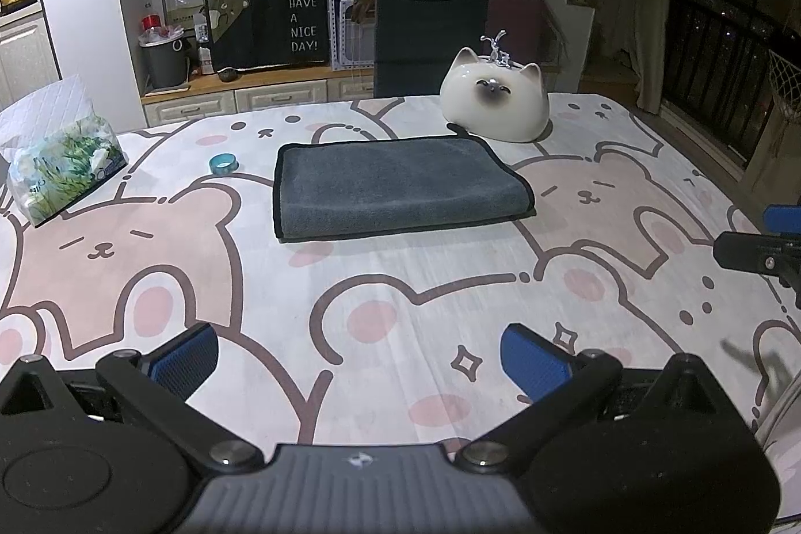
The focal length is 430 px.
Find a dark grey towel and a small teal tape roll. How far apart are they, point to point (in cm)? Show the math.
Dark grey towel: pixel (339, 190), depth ≈ 49.9 cm
Small teal tape roll: pixel (224, 164), depth ≈ 54.9 cm
Offset in the image plane ≈ 16.2 cm
Depth offset = 54.9 - 49.9 = 5.0 cm
Total distance = √(offset in the image plane² + depth offset²) = √(16.2² + 5.0²) = 17.0 cm
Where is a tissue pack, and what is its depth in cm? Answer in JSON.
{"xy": [51, 172], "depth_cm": 46.3}
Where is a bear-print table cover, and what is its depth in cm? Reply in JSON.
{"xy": [365, 340], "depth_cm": 35.8}
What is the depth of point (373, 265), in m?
0.425
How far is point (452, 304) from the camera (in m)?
0.387
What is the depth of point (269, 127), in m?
0.638
